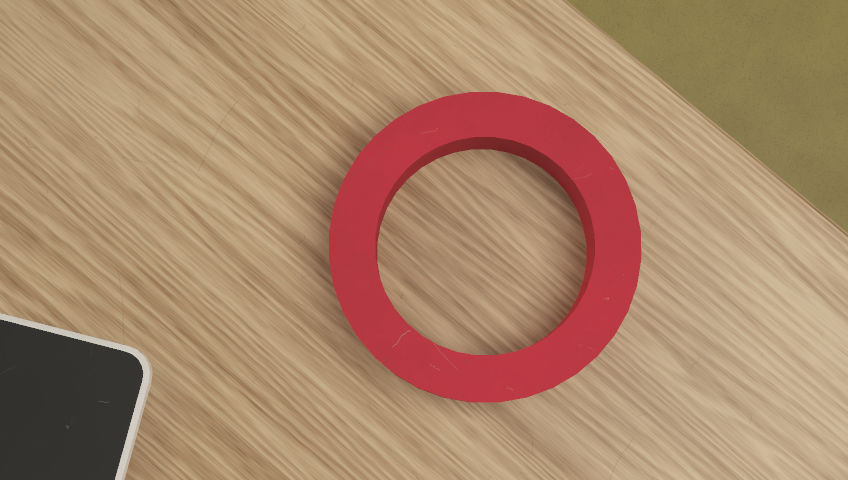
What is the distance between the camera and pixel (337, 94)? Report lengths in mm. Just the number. 507
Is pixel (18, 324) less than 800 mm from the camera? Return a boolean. True
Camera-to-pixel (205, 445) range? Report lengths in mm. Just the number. 492
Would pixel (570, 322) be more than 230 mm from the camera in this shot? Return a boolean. True
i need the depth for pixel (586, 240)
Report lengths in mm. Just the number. 499
